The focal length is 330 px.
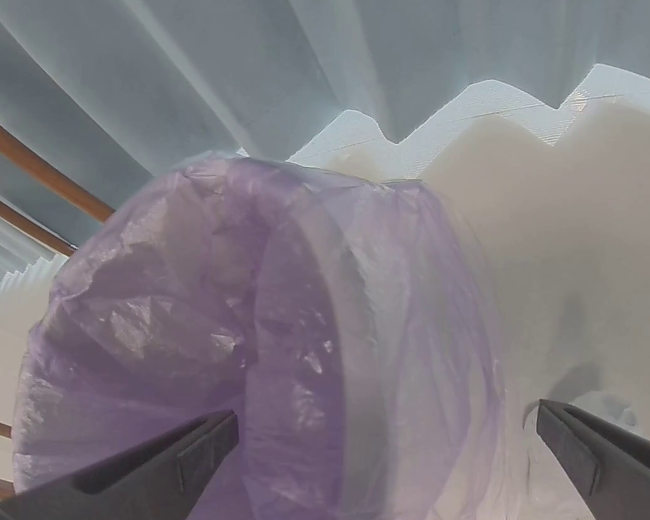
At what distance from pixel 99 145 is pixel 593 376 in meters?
0.685

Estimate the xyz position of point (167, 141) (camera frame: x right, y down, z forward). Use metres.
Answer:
(-0.250, -0.180, 0.481)

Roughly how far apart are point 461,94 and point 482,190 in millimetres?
168

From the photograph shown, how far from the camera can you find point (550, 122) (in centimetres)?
34.6

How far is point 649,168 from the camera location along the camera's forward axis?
0.258 metres

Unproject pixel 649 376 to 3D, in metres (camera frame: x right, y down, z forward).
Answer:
(0.272, 0.105, 0.185)

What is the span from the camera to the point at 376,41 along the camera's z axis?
31.3 cm

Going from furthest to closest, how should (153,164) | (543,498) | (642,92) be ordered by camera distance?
(153,164) > (642,92) > (543,498)

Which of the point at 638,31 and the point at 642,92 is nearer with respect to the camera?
the point at 638,31

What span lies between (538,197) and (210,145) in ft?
1.630

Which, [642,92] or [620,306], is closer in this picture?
[620,306]

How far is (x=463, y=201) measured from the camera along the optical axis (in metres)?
0.356

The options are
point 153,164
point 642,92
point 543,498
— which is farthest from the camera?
point 153,164

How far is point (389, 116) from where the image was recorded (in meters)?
0.394

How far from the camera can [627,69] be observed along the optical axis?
0.275 metres

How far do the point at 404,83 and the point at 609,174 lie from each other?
27.3 centimetres

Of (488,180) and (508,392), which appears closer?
(508,392)

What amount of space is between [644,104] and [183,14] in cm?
59.7

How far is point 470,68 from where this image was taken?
1.222 feet

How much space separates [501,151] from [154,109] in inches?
19.23

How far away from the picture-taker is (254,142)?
44.9 cm

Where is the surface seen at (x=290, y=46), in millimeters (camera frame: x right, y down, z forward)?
(-54, -273, 382)

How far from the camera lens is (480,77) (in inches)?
14.93
